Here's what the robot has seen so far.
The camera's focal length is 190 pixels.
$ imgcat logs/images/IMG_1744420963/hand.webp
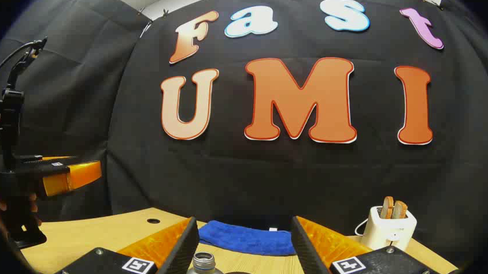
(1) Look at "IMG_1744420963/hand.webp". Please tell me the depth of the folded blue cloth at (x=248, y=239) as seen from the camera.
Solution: 502mm.
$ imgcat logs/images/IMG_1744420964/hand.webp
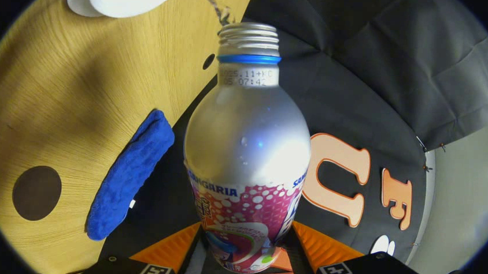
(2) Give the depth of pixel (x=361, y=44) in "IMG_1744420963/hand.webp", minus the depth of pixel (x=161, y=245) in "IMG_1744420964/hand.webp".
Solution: 429mm.
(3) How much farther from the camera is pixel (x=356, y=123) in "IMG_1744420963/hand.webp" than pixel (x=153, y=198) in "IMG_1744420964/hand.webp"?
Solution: 86mm.
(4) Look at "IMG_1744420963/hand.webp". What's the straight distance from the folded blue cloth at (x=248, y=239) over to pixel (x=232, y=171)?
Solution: 270mm.
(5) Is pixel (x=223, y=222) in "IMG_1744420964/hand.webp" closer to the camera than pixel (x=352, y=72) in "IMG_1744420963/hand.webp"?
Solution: Yes.
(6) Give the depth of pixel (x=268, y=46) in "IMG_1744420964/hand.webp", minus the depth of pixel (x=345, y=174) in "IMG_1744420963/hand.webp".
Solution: -441mm.
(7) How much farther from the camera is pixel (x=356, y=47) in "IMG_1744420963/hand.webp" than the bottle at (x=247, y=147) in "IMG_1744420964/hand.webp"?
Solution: 460mm.
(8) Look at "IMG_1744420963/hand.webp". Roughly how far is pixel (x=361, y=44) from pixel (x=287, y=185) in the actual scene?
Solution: 664mm.
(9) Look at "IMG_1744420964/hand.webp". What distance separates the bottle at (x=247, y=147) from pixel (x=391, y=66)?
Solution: 846mm.
